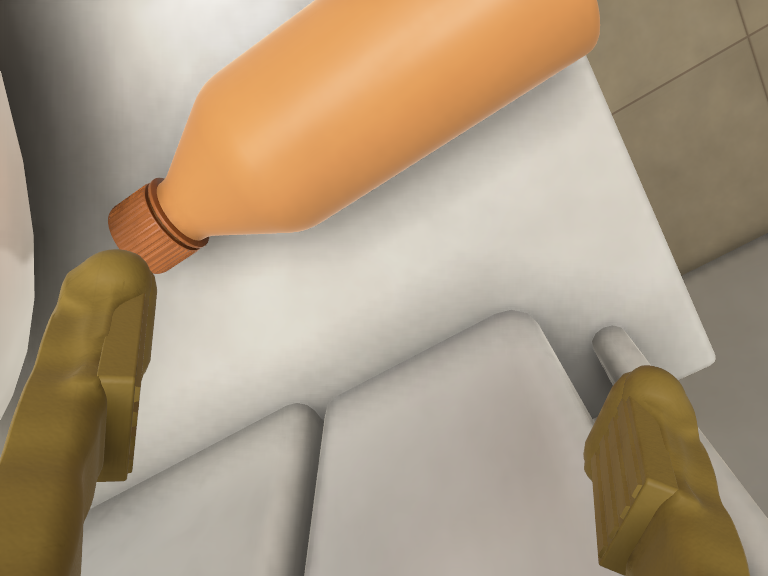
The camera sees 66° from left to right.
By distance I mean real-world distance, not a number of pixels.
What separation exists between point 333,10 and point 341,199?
69 mm

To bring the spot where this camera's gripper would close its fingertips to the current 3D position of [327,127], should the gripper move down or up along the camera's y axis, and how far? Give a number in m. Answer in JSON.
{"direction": "up", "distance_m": 0.075}

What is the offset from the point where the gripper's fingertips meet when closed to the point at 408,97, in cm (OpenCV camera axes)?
(0.8, -8.4, 7.5)

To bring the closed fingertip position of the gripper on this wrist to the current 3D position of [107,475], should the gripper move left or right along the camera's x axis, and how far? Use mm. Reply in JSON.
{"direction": "left", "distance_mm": 46}

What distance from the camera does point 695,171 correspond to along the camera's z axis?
1.192 m

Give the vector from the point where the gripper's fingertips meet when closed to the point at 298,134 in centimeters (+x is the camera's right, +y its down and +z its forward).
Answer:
(-3.1, -7.2, 8.0)

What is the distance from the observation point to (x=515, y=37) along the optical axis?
20.3 centimetres

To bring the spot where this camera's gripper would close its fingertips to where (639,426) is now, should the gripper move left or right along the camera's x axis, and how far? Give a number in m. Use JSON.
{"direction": "right", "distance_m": 0.050}

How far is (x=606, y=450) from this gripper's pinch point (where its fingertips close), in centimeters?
5.1

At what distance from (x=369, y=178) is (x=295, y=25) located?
6.2 centimetres

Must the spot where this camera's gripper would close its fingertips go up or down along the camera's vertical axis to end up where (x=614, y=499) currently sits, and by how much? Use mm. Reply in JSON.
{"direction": "down", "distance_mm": 23}

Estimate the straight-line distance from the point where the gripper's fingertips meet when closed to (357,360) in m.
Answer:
0.209

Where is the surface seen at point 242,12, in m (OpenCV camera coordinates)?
(-0.063, -0.122, 0.263)

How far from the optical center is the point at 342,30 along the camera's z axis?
206mm

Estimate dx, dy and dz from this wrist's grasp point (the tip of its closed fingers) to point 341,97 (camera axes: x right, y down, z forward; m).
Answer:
(-0.015, -0.084, 0.074)

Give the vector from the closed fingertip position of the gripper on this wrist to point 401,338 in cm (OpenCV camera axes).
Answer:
(1.0, 1.2, 20.1)

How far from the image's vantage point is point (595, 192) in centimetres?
30.0

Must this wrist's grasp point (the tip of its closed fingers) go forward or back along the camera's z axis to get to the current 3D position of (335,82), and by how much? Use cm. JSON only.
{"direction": "forward", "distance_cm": 7.3}

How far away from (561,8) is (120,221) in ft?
0.631

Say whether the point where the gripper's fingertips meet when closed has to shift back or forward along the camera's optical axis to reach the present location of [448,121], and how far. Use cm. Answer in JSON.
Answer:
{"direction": "forward", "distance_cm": 8.7}
